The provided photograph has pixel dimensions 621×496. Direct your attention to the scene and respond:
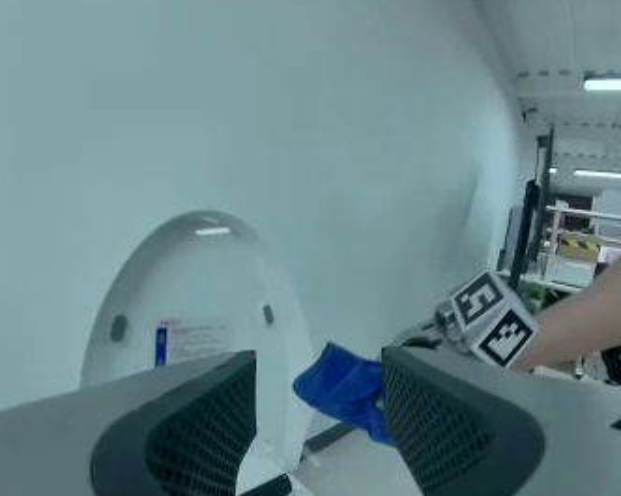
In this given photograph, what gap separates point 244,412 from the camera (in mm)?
106

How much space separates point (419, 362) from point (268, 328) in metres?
0.48

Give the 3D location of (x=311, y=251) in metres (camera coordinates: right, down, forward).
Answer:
(0.002, 0.010, 0.745)

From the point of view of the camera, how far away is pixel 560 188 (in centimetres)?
396.6

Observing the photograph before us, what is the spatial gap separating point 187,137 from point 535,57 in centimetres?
306.6

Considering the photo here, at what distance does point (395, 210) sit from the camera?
0.99 m

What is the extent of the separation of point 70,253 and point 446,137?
1441mm

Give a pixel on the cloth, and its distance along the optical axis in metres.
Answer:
(341, 386), 0.289 metres

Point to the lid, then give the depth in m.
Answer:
[189, 319], 0.433 m

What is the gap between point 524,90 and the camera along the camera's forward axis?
7.230 feet

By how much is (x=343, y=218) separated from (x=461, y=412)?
0.75 metres

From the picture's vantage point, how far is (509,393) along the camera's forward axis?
0.07 metres

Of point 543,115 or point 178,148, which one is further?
point 543,115

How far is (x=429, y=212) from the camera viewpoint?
118.0 centimetres

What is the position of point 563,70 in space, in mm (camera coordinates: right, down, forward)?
(2447, -1646, 1795)

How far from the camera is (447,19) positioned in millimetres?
1132

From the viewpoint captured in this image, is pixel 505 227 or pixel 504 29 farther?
pixel 505 227

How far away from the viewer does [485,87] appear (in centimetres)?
160.2

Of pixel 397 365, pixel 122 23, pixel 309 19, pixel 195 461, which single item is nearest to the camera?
pixel 195 461
